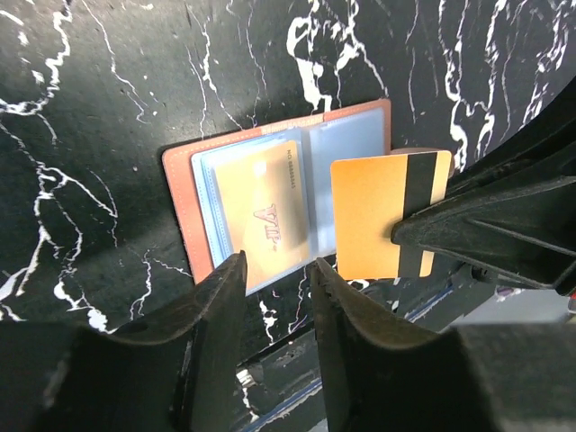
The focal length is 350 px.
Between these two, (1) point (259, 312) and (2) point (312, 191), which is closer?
(2) point (312, 191)

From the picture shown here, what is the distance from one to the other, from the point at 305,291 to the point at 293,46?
170 mm

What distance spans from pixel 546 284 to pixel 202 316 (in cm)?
17.0

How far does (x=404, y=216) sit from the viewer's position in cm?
17.8

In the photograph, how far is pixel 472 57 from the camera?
11.11 inches

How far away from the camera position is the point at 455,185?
17.2 centimetres

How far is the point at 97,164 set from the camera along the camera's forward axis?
168mm

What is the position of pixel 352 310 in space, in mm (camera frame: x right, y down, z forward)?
(18, 23, 88)

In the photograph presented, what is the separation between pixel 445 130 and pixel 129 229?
0.258m

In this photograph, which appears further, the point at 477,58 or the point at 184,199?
the point at 477,58

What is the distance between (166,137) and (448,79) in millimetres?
225

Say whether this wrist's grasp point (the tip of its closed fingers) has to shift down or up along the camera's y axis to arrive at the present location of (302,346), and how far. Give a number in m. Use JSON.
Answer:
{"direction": "down", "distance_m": 0.088}

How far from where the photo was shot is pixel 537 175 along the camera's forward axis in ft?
0.481

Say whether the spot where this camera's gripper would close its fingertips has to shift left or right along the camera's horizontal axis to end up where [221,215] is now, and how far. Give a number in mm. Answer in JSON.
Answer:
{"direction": "left", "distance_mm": 32}

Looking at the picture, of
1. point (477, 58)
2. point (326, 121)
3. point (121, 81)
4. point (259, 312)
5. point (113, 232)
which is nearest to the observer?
point (121, 81)

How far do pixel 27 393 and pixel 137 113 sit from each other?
161 millimetres

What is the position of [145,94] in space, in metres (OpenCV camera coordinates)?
(-0.066, -0.059, 0.169)

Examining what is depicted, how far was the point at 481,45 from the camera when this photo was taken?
284mm

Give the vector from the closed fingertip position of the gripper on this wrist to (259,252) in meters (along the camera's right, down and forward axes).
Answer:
(-0.012, 0.002, 0.074)

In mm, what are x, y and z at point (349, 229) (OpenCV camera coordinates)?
(35, 5, 183)

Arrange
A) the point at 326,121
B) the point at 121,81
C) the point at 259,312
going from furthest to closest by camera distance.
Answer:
1. the point at 259,312
2. the point at 326,121
3. the point at 121,81

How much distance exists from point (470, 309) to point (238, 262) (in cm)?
40.1

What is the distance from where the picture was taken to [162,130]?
17.8cm

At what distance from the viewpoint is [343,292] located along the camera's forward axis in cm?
10.2

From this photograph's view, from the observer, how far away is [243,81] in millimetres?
191

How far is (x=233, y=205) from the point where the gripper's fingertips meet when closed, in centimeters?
6.4

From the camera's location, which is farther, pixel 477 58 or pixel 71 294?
pixel 477 58
